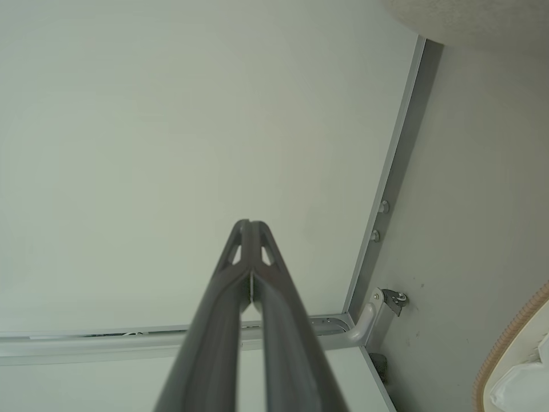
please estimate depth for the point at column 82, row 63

49.0 centimetres

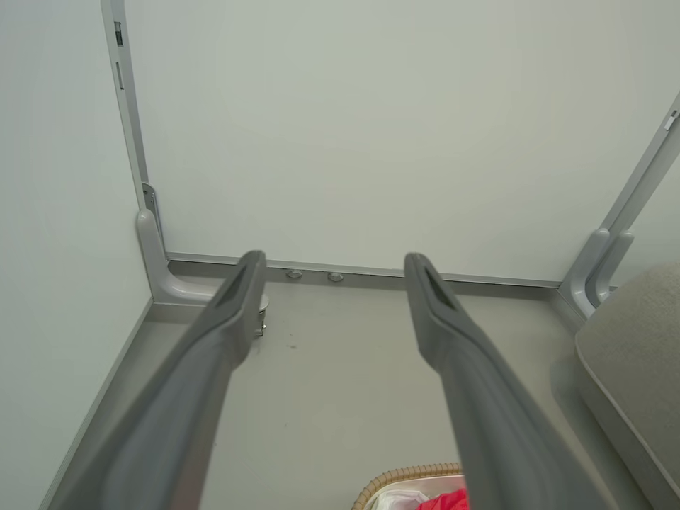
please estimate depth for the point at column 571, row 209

74.0 centimetres

